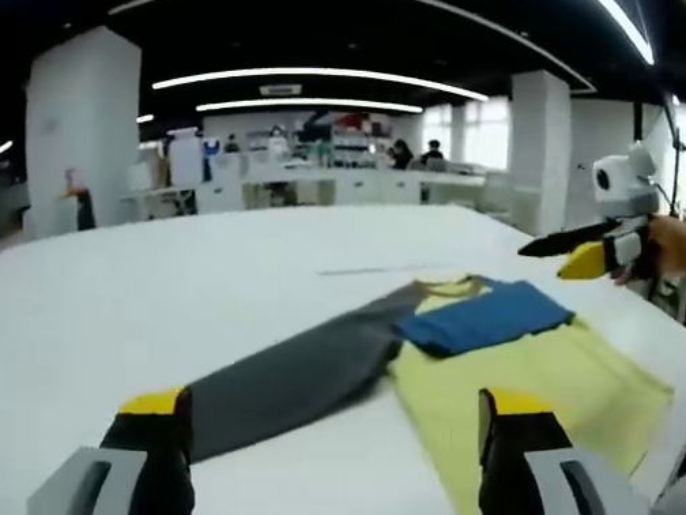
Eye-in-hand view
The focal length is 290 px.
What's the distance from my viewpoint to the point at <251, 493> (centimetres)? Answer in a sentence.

The point at <251, 493> has a depth from the camera of 15.2 cm.

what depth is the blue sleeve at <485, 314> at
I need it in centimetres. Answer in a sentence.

The range from the camera to the blue sleeve at <485, 314> is 37.0 cm.

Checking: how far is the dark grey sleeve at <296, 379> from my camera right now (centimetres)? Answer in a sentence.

The distance between the lens and the dark grey sleeve at <296, 379> is 27.1 cm.

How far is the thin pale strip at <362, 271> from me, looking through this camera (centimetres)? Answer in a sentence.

Seen from the camera, the thin pale strip at <362, 271> lies at a depth of 52.7 cm.

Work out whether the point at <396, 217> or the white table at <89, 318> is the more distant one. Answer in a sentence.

As for the point at <396, 217> and the white table at <89, 318>, the farther away is the point at <396, 217>.

